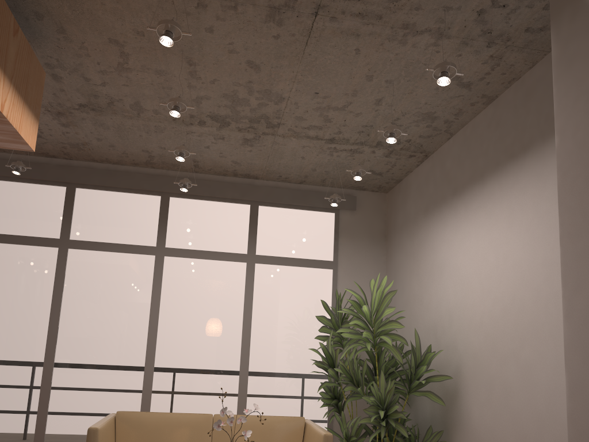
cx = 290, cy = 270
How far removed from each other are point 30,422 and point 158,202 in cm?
266

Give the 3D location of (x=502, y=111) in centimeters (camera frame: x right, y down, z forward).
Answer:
(160, -119, 383)

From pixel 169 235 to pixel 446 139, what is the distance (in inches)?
122

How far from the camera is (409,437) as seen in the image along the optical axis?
4.54 meters

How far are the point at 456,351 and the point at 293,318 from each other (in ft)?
6.83

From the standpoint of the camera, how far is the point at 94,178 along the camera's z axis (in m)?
5.64

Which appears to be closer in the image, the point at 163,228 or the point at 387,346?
the point at 387,346

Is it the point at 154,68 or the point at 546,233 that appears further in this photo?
the point at 154,68

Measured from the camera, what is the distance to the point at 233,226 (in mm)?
5863

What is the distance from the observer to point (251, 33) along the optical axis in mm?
3285

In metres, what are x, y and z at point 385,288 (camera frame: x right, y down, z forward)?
(0.82, 0.15, 4.36)

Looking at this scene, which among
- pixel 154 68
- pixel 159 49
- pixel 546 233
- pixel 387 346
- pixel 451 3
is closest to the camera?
pixel 451 3

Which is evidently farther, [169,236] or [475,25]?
[169,236]

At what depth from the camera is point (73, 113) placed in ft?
14.9

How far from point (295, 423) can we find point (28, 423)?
9.27 feet

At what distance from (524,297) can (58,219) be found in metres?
4.69

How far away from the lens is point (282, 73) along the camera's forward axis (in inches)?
147

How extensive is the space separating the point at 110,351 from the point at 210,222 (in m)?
1.78

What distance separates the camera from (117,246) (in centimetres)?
560

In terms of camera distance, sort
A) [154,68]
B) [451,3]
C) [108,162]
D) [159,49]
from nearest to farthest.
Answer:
[451,3]
[159,49]
[154,68]
[108,162]

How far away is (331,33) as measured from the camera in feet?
10.6

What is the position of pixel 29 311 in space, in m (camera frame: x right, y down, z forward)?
(-2.75, 0.43, 5.35)

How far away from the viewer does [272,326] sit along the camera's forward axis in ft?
18.9
